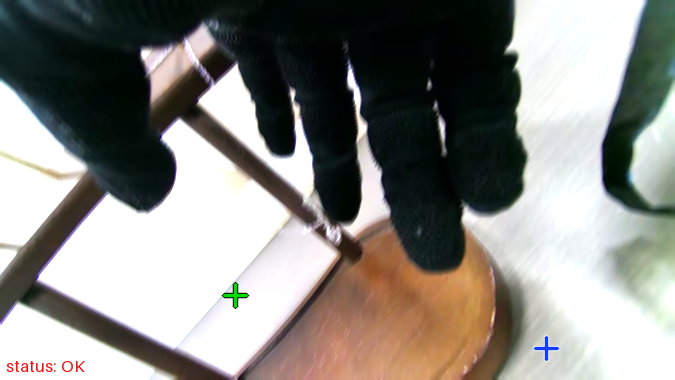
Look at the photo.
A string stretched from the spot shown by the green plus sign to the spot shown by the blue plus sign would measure 33.3 cm.
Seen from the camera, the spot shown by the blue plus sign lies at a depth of 10.9 cm.
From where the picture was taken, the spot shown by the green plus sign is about 36.3 cm away.
